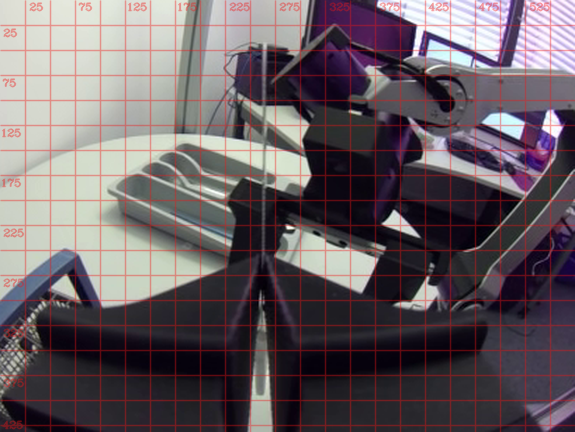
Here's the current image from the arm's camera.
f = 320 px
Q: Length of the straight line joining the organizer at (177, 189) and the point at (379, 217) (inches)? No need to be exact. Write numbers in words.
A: Eighteen inches.
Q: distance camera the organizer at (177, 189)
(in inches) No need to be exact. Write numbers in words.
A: Twenty-three inches.
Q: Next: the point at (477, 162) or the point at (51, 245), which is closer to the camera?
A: The point at (51, 245).
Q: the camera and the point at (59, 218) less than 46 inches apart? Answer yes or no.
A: Yes.
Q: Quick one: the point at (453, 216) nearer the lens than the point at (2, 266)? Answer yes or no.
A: No.
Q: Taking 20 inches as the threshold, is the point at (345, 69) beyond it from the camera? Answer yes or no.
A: No.
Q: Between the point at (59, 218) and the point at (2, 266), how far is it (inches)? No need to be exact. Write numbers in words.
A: Six inches.
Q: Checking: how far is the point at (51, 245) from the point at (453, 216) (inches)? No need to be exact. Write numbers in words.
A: Ninety-eight inches.
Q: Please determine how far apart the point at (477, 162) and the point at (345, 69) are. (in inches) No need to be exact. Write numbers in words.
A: Fifty-seven inches.
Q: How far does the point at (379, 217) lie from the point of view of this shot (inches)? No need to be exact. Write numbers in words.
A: Eight inches.
